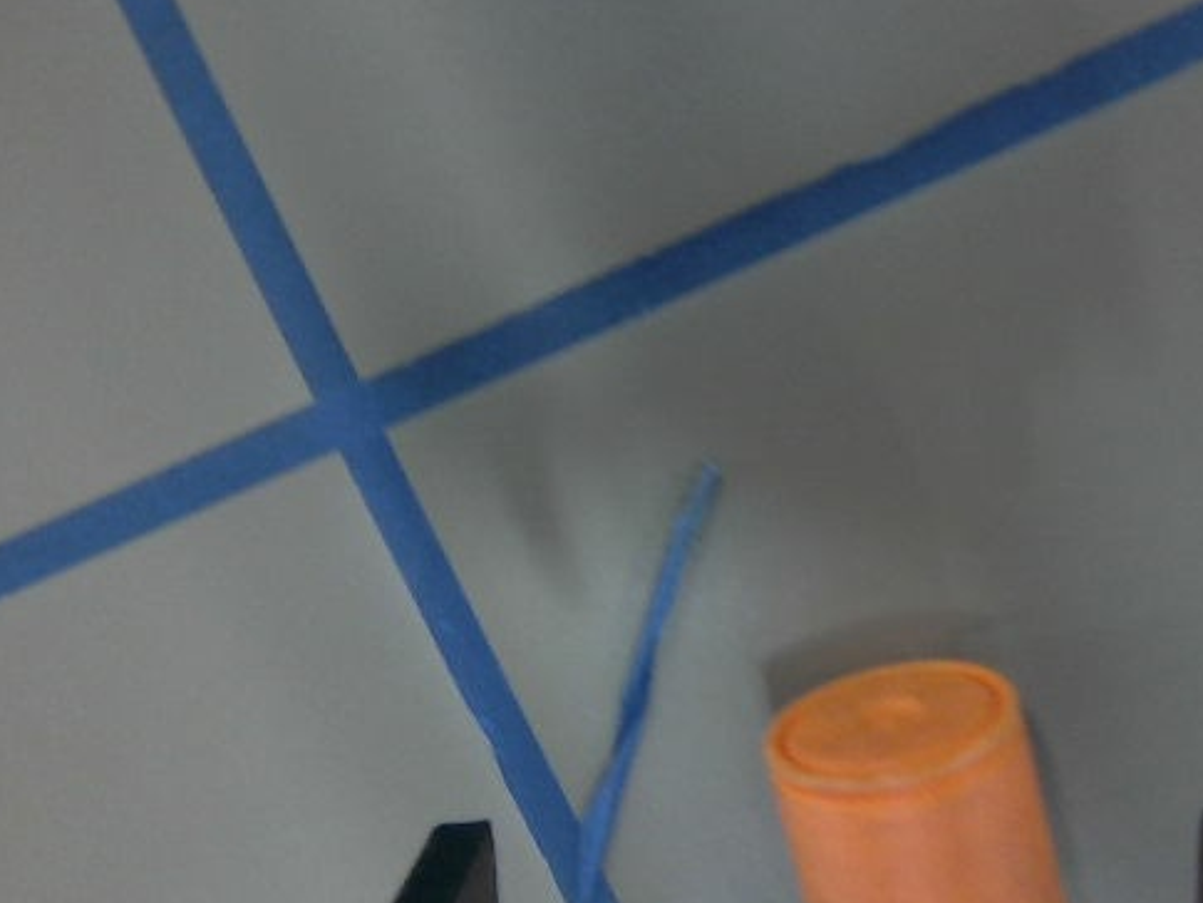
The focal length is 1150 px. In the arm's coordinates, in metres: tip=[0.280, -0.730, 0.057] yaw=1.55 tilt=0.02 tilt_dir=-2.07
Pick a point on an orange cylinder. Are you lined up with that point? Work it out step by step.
Orange cylinder: at (928, 847)
Spot straight below the gripper: (828, 758)
Error right in the image: about 0.016 m
Error up in the image: about -0.013 m
Image right, in the arm's axes = (cos(yaw), sin(yaw)) = (cos(1.55), sin(1.55)) = (0.021, 1.000)
Image up, in the arm's axes = (-sin(yaw), cos(yaw)) = (-1.000, 0.021)
Move = error right * image right + error up * image up = 0.016 * (0.021, 1.000) + (-0.013) * (-1.000, 0.021) = (0.013, 0.016) m
New position = tip + move = (0.280, -0.730) + (0.013, 0.016) = (0.293, -0.714) m
Length of the move = sqrt(0.013^2 + 0.016^2) = 0.021 m
Lined up (within 0.02 m)? 0.021 >= 0.02, so no
